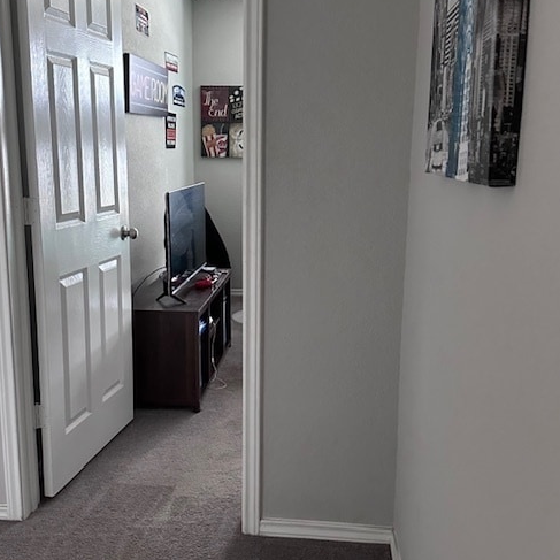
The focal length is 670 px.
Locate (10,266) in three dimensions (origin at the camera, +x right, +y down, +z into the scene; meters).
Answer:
(-0.91, -0.05, 2.26)

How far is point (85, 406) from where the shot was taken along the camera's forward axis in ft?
9.11

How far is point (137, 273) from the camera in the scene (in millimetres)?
3812

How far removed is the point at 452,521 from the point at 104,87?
2245 mm

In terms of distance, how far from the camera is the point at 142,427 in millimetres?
3220

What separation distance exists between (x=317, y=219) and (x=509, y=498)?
132 cm

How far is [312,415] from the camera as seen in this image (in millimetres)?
2254

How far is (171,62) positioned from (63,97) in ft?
7.81

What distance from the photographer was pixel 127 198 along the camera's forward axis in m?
3.12

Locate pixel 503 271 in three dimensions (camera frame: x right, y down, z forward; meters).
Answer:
(0.33, -0.01, 1.01)

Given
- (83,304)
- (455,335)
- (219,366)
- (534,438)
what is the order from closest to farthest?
(534,438)
(455,335)
(83,304)
(219,366)

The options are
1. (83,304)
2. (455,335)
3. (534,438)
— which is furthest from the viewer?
(83,304)

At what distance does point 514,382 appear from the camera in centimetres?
93

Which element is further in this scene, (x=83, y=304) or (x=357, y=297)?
(x=83, y=304)

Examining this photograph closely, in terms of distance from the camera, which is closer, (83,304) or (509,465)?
(509,465)

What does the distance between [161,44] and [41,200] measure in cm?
242

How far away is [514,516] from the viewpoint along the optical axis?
92cm

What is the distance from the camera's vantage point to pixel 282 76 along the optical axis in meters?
2.07

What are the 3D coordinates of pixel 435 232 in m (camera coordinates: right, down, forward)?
(0.37, -0.11, 1.60)

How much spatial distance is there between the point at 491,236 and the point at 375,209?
1.06 meters

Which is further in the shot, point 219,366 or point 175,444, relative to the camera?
point 219,366

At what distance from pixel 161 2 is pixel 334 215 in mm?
2927

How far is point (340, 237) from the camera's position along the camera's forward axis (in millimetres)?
2151
